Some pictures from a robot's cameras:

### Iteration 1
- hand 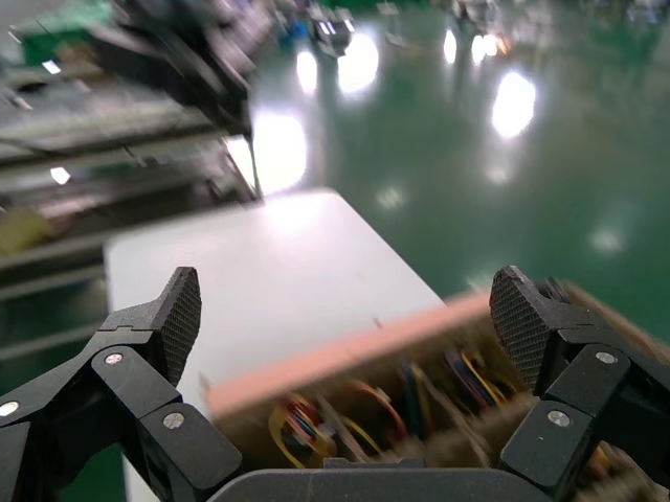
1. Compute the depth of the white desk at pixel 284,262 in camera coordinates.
93.5 cm

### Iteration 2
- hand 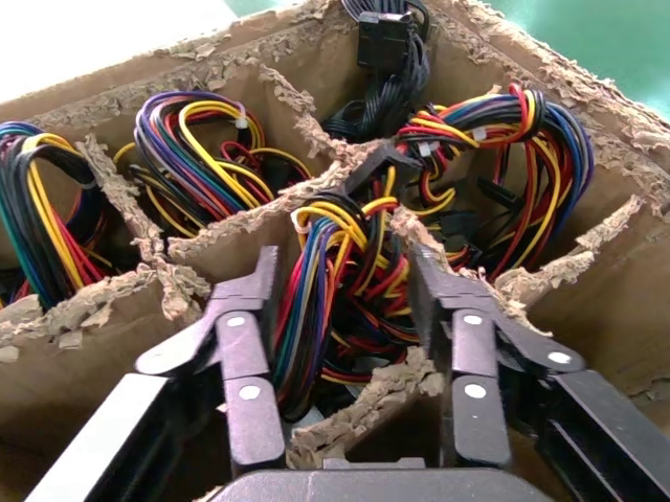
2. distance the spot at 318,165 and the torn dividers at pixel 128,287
10.0 cm
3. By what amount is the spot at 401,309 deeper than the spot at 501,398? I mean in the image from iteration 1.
42.8 cm
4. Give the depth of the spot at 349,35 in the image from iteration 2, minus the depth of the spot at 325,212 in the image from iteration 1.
-83.9 cm
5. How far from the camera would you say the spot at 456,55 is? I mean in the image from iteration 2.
24.5 cm
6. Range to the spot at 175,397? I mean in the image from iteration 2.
8.7 cm
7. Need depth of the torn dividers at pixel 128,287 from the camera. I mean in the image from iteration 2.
15.6 cm
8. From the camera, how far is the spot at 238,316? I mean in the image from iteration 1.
81.6 cm
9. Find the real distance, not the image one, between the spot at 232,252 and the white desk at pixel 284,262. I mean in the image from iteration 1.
12.1 cm
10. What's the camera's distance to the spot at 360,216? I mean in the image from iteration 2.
16.5 cm
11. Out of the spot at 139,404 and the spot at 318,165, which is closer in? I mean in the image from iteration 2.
the spot at 139,404
